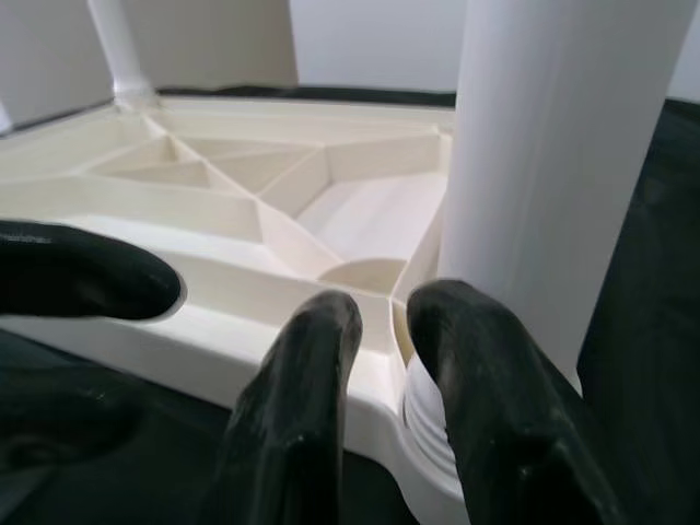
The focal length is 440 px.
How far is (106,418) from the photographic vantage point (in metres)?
0.112

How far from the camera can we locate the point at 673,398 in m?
0.196

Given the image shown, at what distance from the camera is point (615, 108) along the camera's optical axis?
75 mm

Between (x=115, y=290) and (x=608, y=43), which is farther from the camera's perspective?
(x=115, y=290)

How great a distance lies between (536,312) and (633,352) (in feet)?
0.560

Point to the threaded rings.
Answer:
(432, 420)

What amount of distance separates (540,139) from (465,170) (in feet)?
0.051

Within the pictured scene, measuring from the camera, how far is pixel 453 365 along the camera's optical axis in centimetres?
7.3

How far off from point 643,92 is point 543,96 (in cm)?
1.7

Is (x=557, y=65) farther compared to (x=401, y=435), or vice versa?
(x=401, y=435)

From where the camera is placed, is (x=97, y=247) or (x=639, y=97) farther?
(x=97, y=247)

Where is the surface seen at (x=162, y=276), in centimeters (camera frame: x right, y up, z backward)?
(-5.0, -0.5, -11.8)

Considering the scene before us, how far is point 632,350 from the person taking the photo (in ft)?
0.737

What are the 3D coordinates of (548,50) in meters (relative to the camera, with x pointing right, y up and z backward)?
(0.032, 0.033, -0.072)

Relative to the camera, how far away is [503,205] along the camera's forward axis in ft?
0.278

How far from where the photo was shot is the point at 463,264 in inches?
3.77

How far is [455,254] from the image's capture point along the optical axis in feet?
0.317
